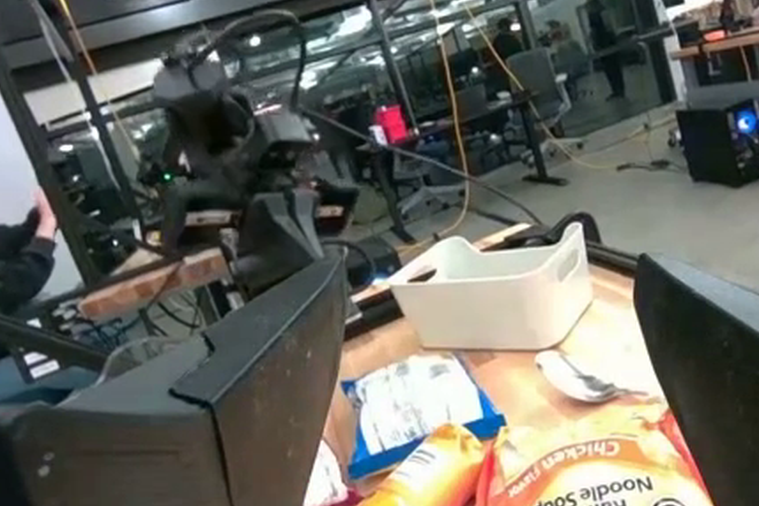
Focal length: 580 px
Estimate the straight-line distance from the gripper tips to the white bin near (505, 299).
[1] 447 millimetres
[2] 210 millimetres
1
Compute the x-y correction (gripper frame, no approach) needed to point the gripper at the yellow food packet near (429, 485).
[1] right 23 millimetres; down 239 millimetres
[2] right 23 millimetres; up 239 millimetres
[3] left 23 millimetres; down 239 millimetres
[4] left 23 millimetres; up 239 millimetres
3
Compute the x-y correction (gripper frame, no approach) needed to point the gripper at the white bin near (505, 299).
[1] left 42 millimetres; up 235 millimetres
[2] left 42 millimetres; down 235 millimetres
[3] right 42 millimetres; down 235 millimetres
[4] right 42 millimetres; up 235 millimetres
3
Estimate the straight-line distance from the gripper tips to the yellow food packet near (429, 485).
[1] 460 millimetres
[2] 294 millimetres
2
